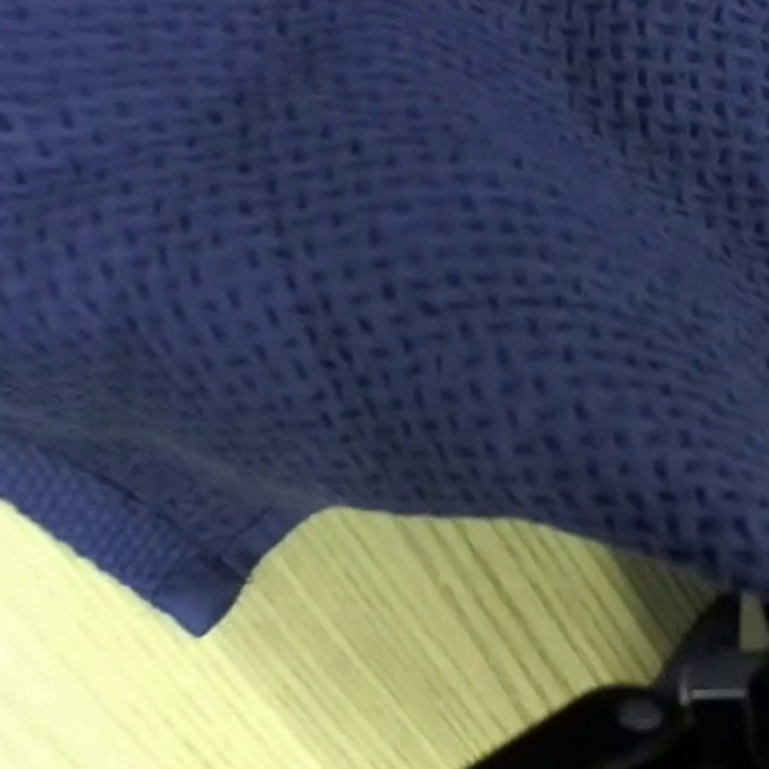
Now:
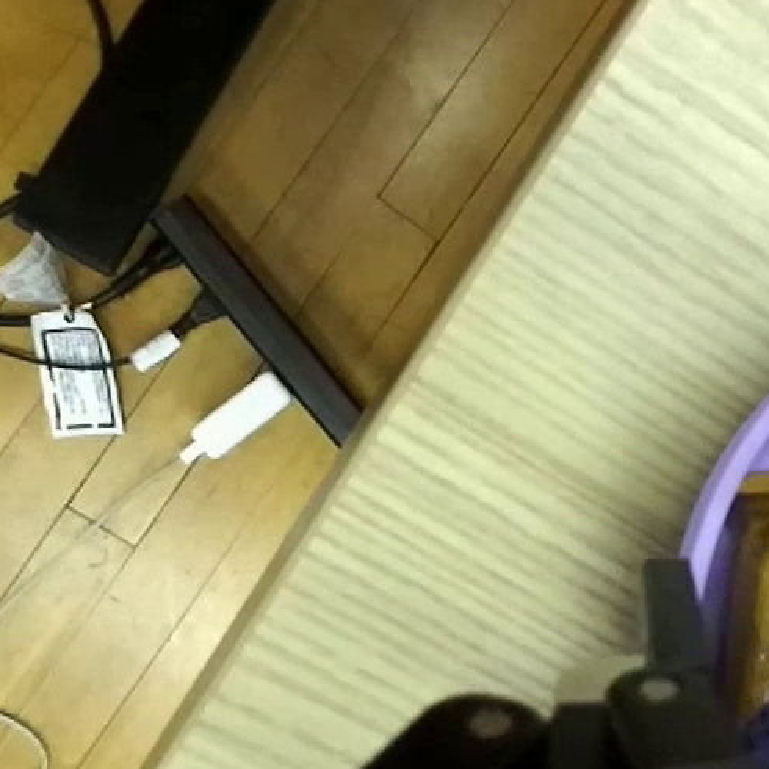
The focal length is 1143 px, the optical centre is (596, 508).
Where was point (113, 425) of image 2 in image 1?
out of view
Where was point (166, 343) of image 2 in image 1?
out of view
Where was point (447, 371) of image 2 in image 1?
out of view
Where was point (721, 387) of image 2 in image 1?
out of view
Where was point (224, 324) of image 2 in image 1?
out of view
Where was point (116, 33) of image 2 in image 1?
out of view
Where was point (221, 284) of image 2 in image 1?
out of view
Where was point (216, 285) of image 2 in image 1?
out of view
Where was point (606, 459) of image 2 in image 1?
out of view
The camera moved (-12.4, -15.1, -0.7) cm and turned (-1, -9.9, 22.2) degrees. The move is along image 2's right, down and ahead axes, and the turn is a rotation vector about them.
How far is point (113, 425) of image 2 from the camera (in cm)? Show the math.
Same point in image 1: out of view, so can't triangulate
Depth by eye: about 86.2 cm
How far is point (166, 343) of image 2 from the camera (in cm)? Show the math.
Same point in image 1: out of view, so can't triangulate
Depth by eye: about 85.9 cm
